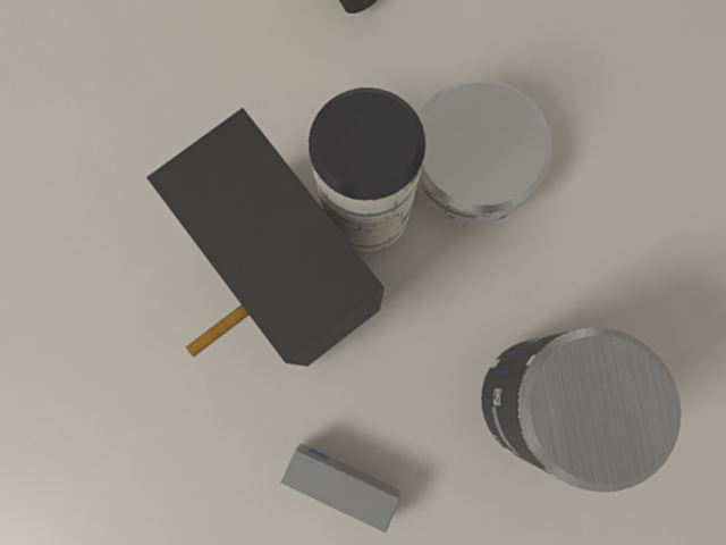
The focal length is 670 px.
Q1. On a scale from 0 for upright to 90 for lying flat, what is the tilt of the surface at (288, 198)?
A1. 90 deg

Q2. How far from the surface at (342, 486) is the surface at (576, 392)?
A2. 14.5 centimetres

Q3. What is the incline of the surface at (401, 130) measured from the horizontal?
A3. 0 deg

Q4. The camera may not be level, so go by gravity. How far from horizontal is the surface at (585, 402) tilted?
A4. 0 deg

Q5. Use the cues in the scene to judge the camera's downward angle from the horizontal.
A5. 81 deg

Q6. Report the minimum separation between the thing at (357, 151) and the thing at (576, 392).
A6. 9.5 centimetres

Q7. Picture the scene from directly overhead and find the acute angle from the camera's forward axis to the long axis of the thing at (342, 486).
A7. 64 deg

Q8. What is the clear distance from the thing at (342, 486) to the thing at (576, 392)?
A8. 6.5 centimetres

